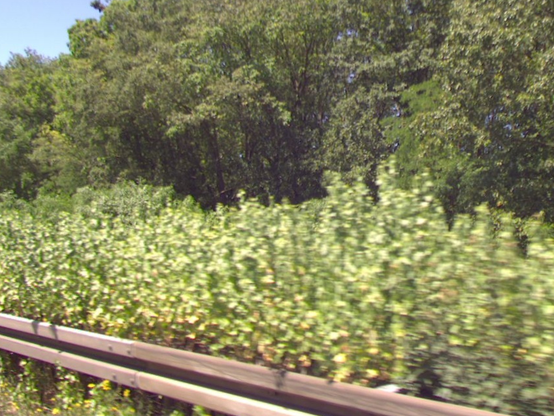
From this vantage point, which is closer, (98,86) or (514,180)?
(514,180)

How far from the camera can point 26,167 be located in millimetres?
64321

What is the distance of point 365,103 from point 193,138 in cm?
3019

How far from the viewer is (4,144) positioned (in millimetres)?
64562

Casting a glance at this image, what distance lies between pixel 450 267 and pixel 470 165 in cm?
3230

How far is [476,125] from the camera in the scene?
29.5m

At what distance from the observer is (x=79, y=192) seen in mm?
60424

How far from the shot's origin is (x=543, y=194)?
1107 inches

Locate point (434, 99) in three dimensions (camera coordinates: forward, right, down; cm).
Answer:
(3511, 865, -575)

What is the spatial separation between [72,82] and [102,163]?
8.25 m

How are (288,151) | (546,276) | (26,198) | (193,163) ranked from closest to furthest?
(546,276)
(288,151)
(193,163)
(26,198)

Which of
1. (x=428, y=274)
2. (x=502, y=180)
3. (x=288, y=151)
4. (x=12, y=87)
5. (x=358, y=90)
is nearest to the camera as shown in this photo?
(x=428, y=274)

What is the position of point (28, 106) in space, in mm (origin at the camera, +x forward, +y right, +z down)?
(79700, -29137, -11541)

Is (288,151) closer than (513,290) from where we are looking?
No

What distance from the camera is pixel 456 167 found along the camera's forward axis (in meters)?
33.3

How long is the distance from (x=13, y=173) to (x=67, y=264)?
61.7m

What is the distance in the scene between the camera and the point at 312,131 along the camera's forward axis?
4902 cm

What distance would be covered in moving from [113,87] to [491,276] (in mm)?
52811

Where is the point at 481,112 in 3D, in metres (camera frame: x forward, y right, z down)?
(35.33, 11.32, -5.10)

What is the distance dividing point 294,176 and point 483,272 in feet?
176

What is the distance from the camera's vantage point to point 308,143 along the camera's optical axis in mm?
48436

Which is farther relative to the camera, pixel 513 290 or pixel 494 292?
pixel 494 292

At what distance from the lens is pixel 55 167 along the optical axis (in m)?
69.2
